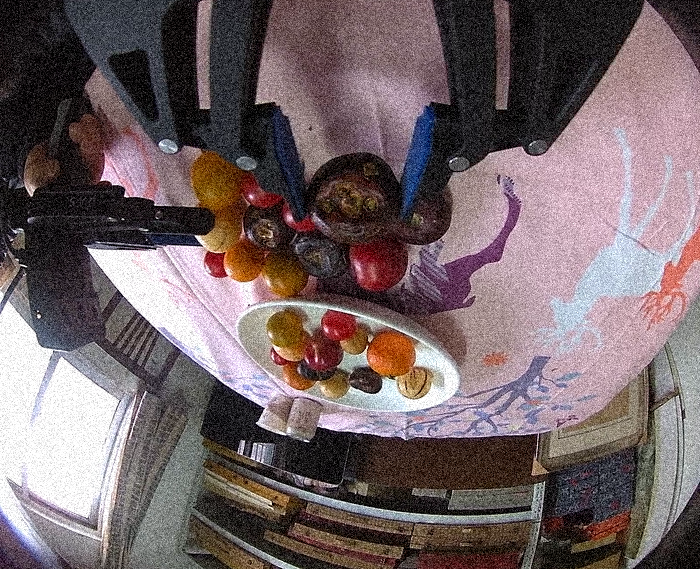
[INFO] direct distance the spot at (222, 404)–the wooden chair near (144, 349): 811 millimeters
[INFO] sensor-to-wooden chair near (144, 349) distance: 758 millimeters
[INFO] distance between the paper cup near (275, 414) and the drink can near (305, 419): 71 millimeters
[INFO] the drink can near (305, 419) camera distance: 501 millimeters
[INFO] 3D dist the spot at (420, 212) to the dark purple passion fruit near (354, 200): 49 millimeters
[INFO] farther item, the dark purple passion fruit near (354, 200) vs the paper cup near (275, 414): The paper cup
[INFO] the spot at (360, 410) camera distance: 506 millimeters
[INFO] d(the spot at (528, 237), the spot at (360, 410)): 471 millimeters
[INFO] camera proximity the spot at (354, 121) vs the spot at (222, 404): The spot at (354, 121)
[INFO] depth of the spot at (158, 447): 1013 millimeters
